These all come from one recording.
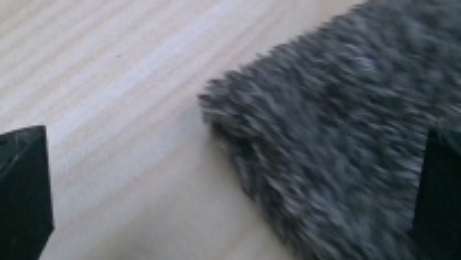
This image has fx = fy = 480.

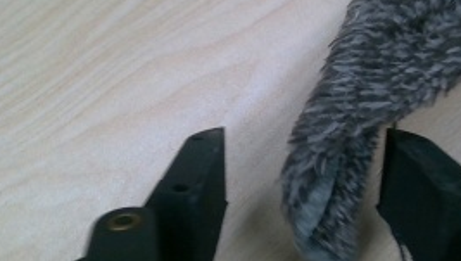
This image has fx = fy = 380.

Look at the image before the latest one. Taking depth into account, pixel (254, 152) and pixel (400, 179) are 0.034 metres apart.
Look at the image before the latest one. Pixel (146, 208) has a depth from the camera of 0.125 metres.
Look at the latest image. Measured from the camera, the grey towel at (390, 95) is 0.085 metres away.
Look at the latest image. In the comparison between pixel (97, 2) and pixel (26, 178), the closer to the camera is pixel (26, 178).
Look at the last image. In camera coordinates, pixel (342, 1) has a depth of 0.143 metres.
